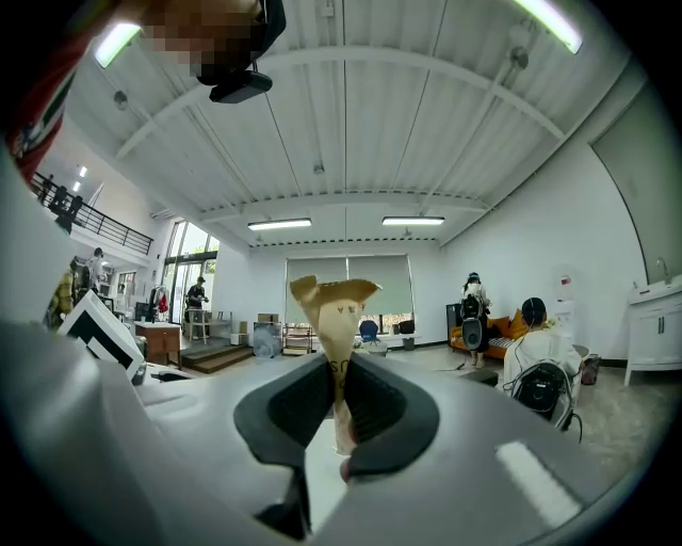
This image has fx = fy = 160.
The image puts pixel (x=339, y=175) at a depth of 2.0 m.
The camera sees pixel (x=380, y=197) at a depth of 2.3 m.
Of pixel (x=226, y=365) and pixel (x=237, y=242), nearest the camera position is pixel (x=226, y=365).
From pixel (x=437, y=289) to pixel (x=226, y=365) it is 5.1 m.
Measured from the camera, pixel (x=400, y=320) is 4.0 m away.
